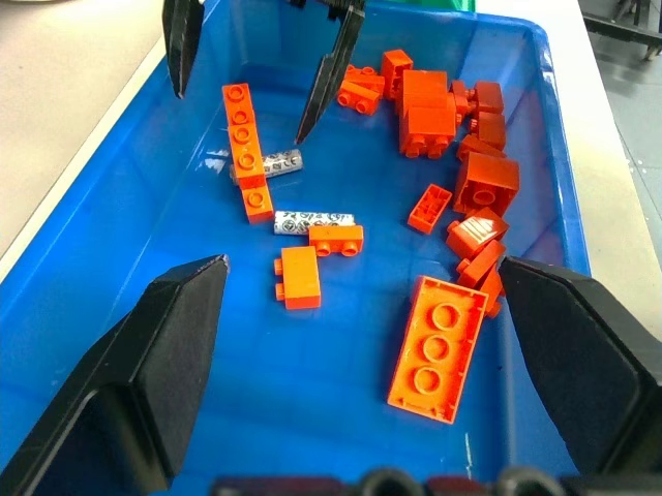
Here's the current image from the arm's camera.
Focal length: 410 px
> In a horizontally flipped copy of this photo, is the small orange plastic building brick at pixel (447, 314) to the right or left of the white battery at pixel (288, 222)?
left
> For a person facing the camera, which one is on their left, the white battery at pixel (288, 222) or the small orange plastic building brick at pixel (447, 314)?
the small orange plastic building brick
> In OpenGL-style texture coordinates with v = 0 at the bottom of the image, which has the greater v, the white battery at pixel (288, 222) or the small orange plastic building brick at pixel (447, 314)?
the white battery
